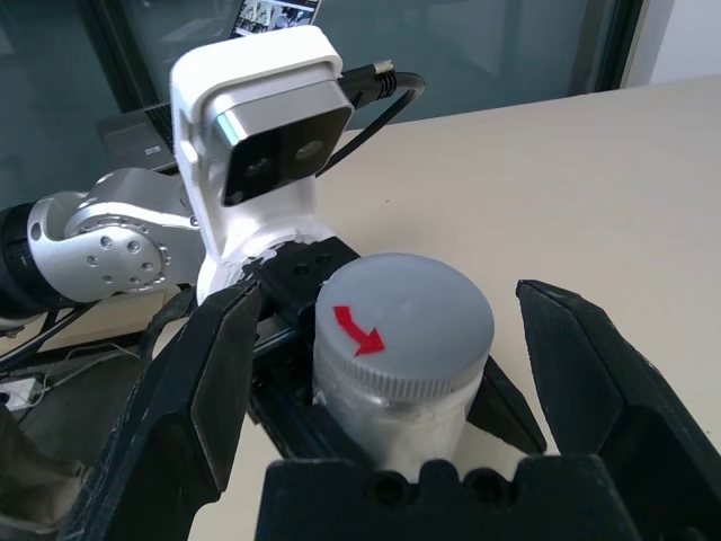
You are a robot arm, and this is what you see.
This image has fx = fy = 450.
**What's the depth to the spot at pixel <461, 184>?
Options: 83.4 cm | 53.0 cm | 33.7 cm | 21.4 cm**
53.0 cm

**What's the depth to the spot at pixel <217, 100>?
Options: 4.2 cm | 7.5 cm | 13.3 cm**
13.3 cm

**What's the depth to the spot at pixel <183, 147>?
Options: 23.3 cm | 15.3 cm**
15.3 cm

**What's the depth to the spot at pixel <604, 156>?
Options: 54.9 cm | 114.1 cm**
54.9 cm

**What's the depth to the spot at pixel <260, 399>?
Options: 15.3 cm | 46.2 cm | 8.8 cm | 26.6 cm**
15.3 cm

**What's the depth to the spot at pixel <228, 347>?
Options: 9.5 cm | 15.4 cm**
9.5 cm

